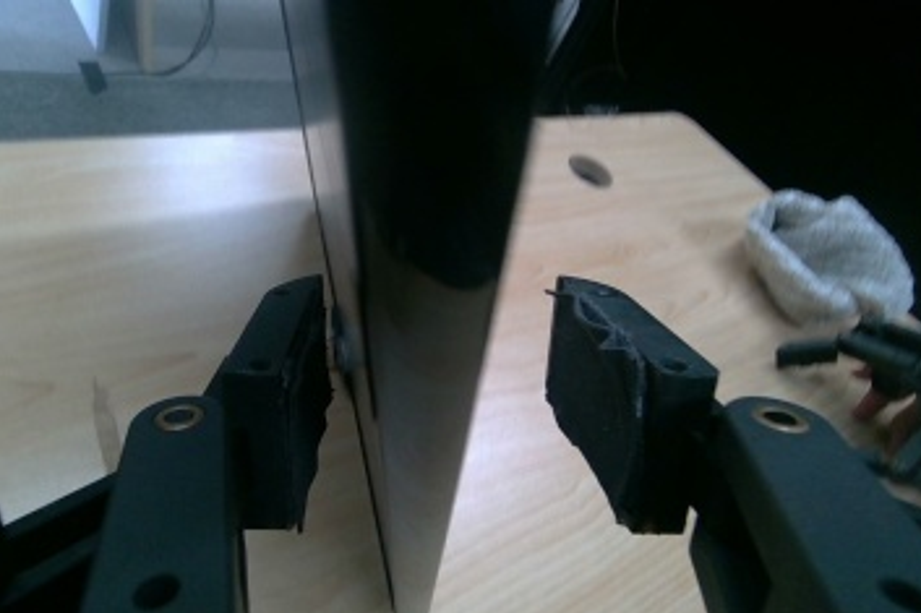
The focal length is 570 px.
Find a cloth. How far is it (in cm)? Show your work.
Pixel: (828, 259)
Endpoints: (828, 202), (828, 322)
Size in the image = 322 - 202 = 120 px
Real size ≈ 10.5 cm
Distance from the camera = focal length * real size / size in the image = 570 * 10.5 / 120 = 49.9 cm
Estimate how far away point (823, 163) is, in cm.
115.8
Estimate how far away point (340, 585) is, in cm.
26.5
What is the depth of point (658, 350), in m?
0.079
